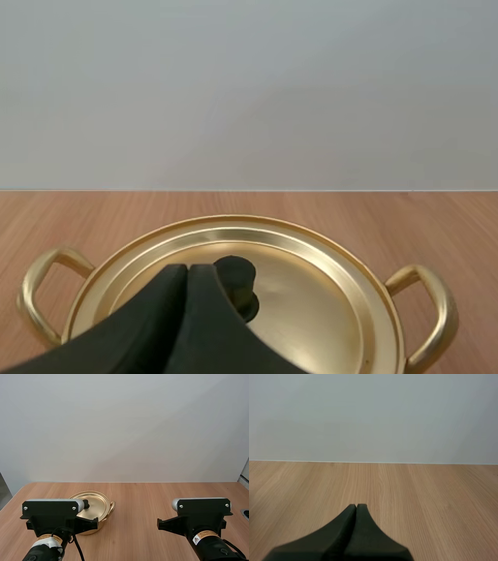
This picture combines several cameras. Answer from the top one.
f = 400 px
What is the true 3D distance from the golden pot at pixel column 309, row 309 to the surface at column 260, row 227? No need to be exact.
0.07 meters
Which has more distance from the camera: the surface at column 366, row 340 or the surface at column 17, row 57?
the surface at column 17, row 57
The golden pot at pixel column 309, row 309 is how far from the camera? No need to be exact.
0.22 meters
